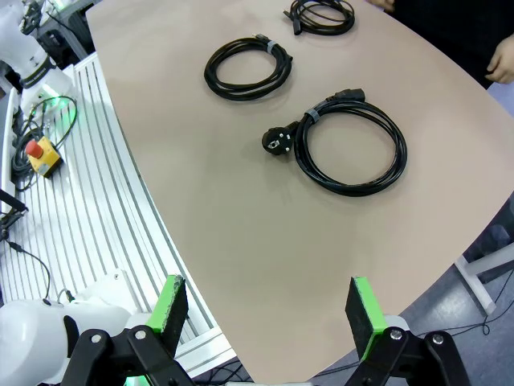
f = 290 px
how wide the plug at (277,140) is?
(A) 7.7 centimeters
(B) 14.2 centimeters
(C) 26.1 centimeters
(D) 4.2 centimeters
D
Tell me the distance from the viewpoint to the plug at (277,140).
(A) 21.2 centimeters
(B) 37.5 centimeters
B
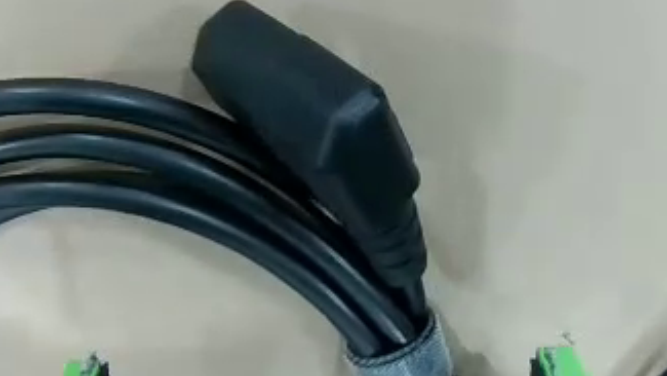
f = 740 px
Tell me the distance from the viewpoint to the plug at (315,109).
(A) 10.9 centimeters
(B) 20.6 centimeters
A
